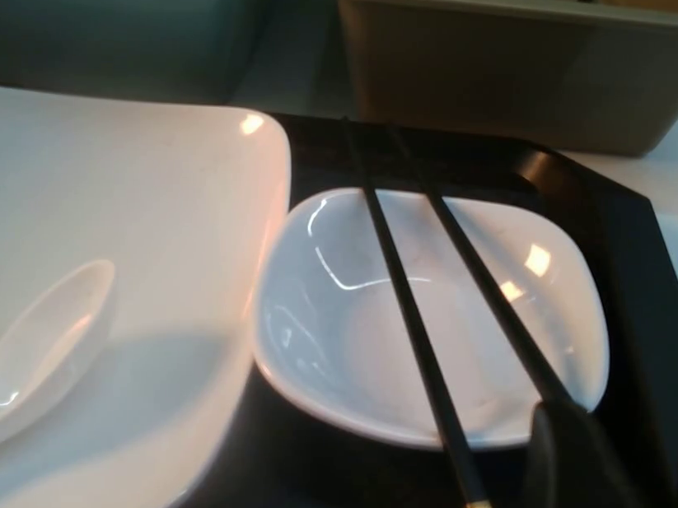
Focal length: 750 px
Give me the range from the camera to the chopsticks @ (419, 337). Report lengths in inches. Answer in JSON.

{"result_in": 11.3}

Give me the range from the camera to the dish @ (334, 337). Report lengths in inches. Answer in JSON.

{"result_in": 11.4}

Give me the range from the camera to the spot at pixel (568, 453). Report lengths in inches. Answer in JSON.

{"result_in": 3.6}

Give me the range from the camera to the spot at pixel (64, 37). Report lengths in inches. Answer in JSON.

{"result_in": 15.6}

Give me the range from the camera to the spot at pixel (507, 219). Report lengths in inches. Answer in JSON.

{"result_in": 12.3}

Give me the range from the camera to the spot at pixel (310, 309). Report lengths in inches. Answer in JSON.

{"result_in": 11.4}

